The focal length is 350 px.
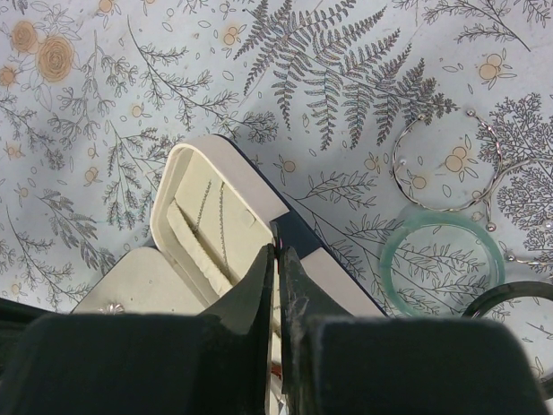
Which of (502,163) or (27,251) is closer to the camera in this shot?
(502,163)

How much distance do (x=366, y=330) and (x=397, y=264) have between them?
8.39 inches

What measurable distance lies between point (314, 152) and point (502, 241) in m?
0.133

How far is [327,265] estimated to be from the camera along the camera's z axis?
0.165 m

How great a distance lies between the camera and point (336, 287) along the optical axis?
16.1 cm

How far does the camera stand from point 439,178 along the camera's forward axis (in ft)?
0.736

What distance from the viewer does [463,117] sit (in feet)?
0.722

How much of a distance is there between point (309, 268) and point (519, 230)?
145 millimetres

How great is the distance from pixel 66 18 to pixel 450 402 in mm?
376

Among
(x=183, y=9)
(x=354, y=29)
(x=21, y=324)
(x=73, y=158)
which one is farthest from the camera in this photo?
(x=73, y=158)

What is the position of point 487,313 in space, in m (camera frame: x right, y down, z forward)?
(0.134, 0.067, 0.219)

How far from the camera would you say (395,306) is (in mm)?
233

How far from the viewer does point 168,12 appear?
27.3 centimetres

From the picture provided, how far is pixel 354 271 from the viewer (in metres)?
0.240

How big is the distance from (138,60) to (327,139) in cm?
16.7

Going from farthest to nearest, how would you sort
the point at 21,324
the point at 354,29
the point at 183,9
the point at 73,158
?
the point at 73,158 → the point at 183,9 → the point at 354,29 → the point at 21,324

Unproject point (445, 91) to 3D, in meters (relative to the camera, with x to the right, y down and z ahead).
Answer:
(0.109, -0.074, 0.222)

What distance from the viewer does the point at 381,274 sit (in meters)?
0.235

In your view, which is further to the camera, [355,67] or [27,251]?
[27,251]

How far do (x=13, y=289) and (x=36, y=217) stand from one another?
7.2 centimetres

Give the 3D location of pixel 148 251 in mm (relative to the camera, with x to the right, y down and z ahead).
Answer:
(-89, 31, 244)

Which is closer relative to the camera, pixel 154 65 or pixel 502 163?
pixel 502 163

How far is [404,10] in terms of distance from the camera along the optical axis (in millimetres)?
228
